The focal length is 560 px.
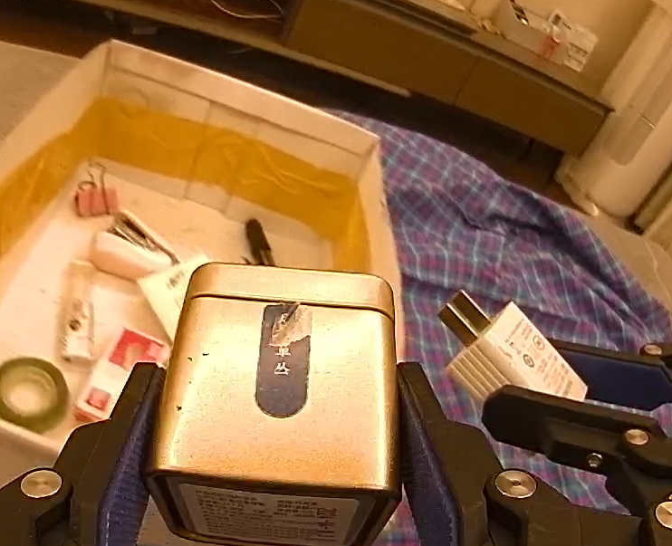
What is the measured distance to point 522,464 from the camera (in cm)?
41.1

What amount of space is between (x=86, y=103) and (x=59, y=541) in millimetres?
372

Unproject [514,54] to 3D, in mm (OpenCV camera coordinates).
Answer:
(593, -689, 1647)

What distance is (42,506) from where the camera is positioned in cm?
7.0

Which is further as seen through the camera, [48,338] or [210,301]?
[48,338]

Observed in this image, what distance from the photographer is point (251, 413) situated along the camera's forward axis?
98mm

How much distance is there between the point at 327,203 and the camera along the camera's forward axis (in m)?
0.46

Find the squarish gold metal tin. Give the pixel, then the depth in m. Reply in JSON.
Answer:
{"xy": [283, 384], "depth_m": 0.103}

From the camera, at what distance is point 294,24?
1475mm

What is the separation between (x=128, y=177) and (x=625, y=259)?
70.7cm

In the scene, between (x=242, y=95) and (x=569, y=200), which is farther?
(x=569, y=200)

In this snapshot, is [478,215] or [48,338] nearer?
[48,338]

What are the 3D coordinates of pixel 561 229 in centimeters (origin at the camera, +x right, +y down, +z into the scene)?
(27.2, -4.8, 63.4)

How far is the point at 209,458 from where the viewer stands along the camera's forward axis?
0.09m

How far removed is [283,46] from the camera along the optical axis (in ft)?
4.98

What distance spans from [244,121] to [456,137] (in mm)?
1661

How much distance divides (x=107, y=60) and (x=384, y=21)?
4.223ft

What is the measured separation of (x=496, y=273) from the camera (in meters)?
0.56
